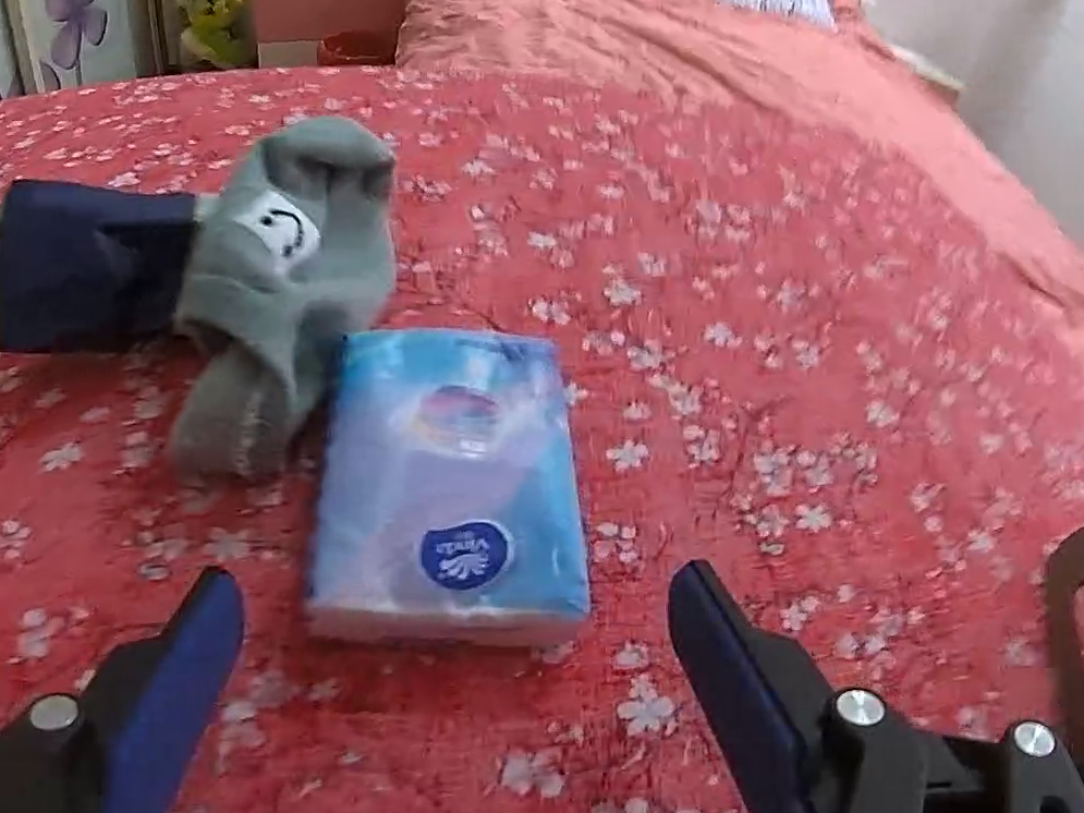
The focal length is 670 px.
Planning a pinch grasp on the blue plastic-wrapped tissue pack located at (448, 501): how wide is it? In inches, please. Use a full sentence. To fit around the blue plastic-wrapped tissue pack located at (448, 501), the fingers should spread 2.0in.
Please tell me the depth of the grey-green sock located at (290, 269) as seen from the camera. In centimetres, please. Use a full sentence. Measured from the camera, the grey-green sock located at (290, 269) is 15.7cm away.
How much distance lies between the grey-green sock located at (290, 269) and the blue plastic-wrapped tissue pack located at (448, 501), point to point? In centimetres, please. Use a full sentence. Measured in 3D, the distance from the grey-green sock located at (290, 269) to the blue plastic-wrapped tissue pack located at (448, 501) is 7.0cm.
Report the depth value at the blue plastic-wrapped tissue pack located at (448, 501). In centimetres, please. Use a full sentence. The z-distance from the camera to the blue plastic-wrapped tissue pack located at (448, 501) is 13.2cm.
